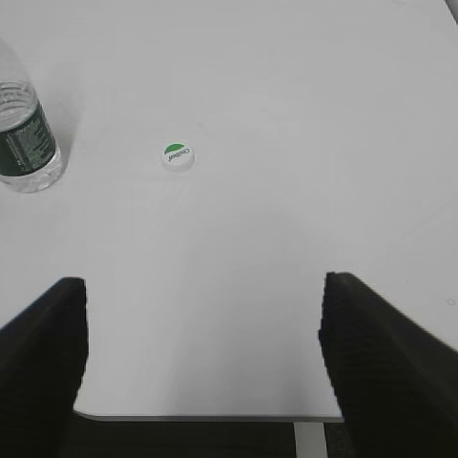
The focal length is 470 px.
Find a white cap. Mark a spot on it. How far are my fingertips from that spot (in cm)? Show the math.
Where the fingertips would meet: pixel (205, 309), depth: about 12.1 cm
White cap: pixel (176, 157), depth: about 43.1 cm
Ahead = object depth - fingertip depth = 43.1 - 12.1 = 31.0 cm
Right of the fingertips: about -2.9 cm
Down from the fingertips: about -7.5 cm
Total distance = sqrt(ahead^2 + right^2 + down^2) = sqrt(31.0^2 + (-2.9)^2 + (-7.5)^2) = 32.0 cm
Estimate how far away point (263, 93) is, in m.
0.50
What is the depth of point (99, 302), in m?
0.35
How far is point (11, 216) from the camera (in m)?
0.40
